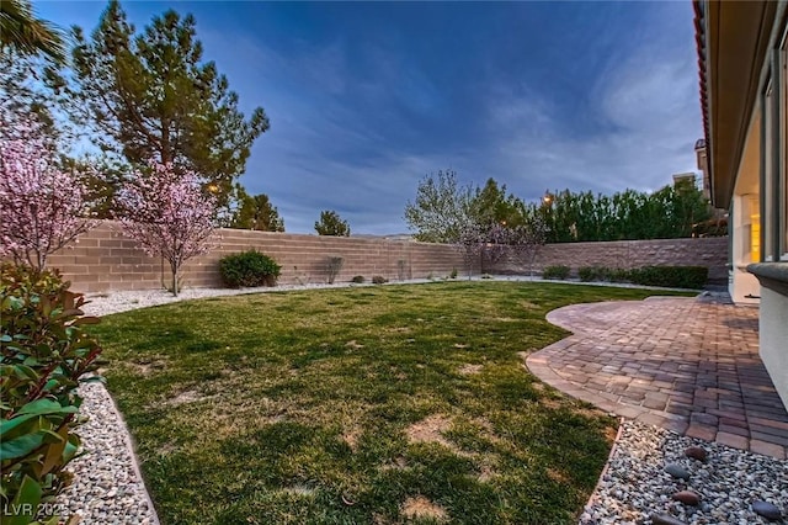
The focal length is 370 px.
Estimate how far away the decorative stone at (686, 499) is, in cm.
163.0
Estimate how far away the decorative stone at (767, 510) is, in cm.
154.7
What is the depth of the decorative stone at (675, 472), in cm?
183.7
